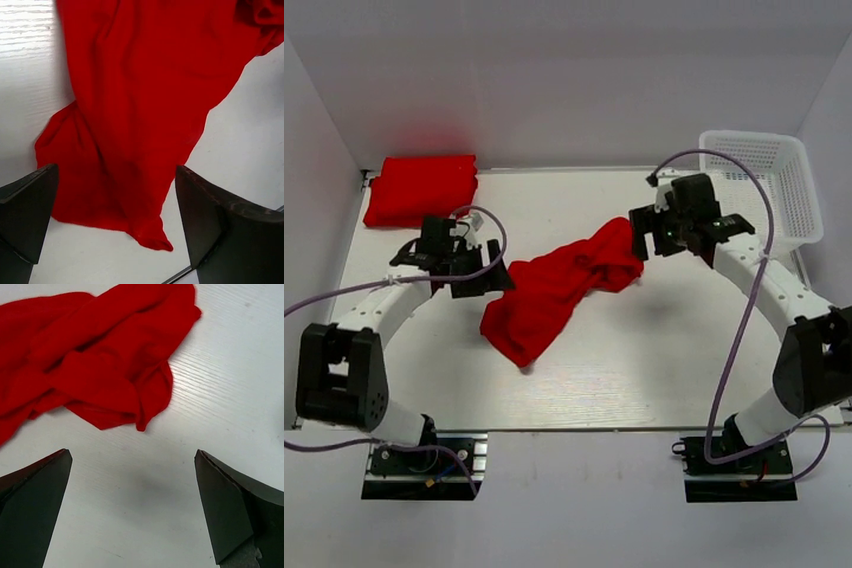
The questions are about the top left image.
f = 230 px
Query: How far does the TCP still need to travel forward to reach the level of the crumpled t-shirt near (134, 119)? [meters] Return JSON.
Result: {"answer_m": 0.061}
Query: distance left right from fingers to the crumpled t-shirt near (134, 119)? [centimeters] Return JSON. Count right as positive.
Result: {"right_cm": 1.4}
